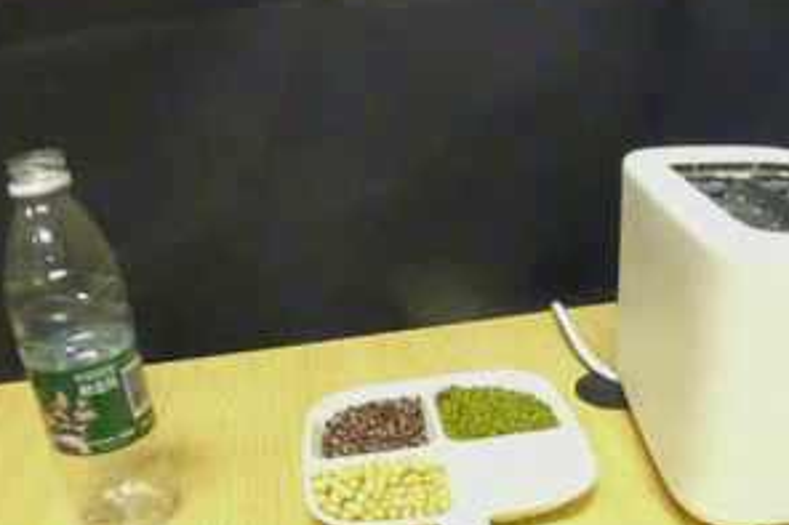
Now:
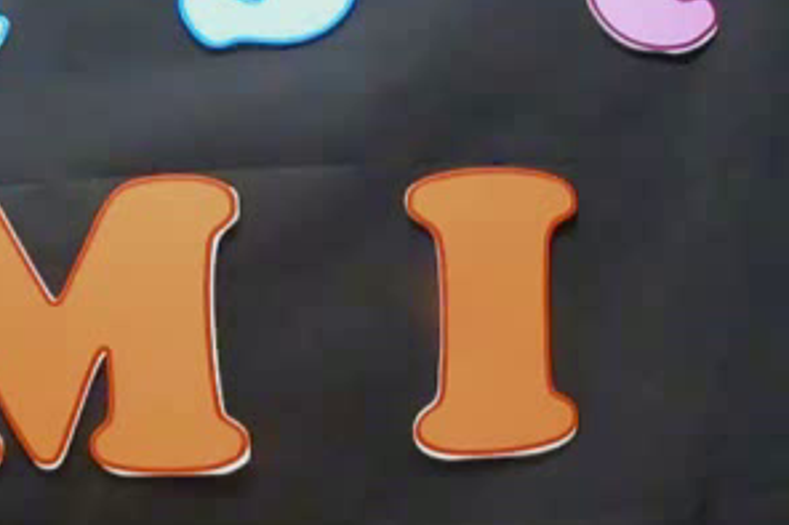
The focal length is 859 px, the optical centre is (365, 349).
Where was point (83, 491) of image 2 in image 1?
out of view
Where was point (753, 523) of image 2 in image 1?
[739, 29]
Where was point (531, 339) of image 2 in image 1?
out of view
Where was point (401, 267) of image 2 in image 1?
out of view
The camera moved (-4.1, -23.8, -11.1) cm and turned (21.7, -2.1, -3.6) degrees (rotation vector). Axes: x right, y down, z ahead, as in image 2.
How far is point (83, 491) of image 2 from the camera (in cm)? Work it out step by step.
Match in image 1: out of view, so can't triangulate
Estimated depth ≈ 78.2 cm
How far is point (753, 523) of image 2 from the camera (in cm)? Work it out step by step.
Match in image 1: (739, 29)
Lens distortion: too large to triangulate
Estimated depth ≈ 80.9 cm
